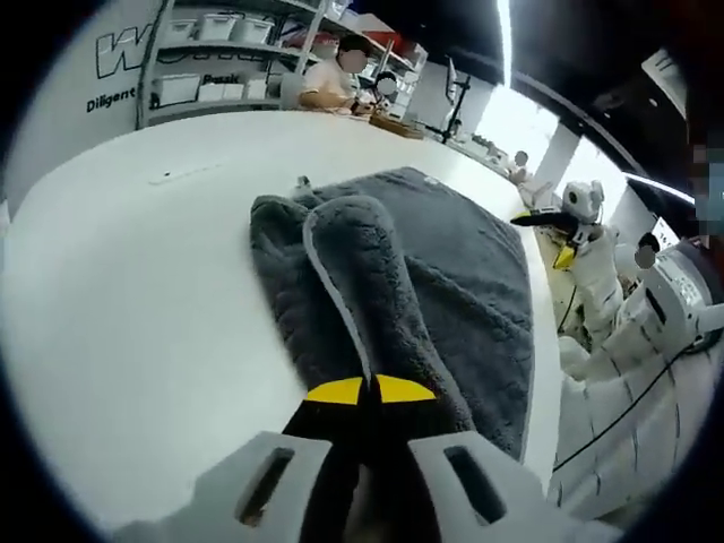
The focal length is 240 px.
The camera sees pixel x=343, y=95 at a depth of 1.22 meters.
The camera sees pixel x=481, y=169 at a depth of 1.28 meters.
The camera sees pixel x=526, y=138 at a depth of 3.96 meters.
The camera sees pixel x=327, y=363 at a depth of 0.14 meters.
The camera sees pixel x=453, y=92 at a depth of 1.57 meters.
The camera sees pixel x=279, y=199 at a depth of 0.20 meters.
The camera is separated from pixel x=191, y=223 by 0.19 meters.
